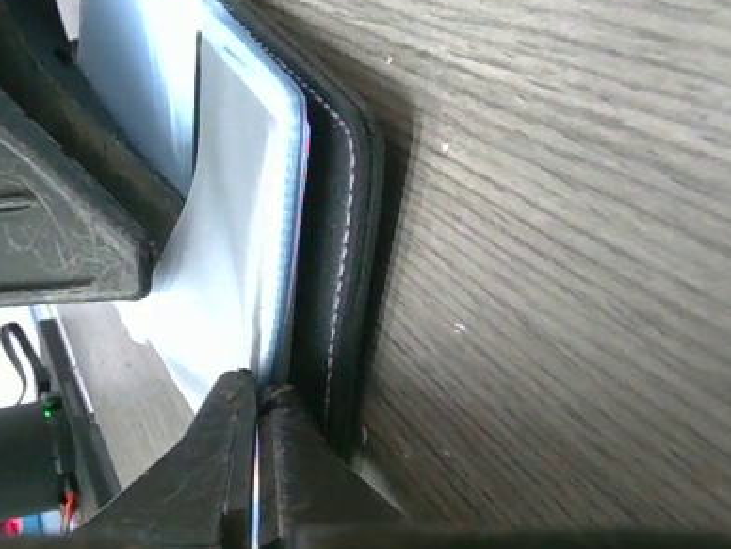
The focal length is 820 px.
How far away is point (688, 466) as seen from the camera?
3.10 inches

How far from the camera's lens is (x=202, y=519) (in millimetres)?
81

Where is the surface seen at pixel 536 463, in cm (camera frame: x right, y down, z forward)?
(2.0, 2.2, 9.8)

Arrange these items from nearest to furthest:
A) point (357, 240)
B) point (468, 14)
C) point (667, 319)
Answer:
point (667, 319) → point (468, 14) → point (357, 240)

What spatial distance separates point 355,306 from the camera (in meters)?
0.127

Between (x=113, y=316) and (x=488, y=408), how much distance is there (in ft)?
0.839

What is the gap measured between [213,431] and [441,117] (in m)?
0.052

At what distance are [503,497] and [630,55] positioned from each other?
55mm

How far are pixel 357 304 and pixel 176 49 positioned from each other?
0.256 ft

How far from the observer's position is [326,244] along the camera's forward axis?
12.6cm

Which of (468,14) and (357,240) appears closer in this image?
(468,14)

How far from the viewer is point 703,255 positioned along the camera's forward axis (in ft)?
0.245

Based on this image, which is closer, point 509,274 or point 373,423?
point 509,274

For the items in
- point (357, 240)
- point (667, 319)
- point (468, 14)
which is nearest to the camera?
point (667, 319)

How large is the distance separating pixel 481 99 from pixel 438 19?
0.014 metres

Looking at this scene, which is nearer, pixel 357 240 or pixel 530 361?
pixel 530 361

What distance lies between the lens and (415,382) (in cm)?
12.1

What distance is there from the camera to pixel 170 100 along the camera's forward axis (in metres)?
0.177

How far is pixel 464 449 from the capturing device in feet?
0.364

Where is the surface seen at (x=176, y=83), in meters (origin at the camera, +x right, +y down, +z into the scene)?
(-0.041, -0.041, 0.173)

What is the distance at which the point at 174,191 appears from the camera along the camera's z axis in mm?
187

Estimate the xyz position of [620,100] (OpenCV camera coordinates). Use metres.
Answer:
(0.024, -0.016, 0.081)

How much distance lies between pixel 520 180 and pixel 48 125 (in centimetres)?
14.1
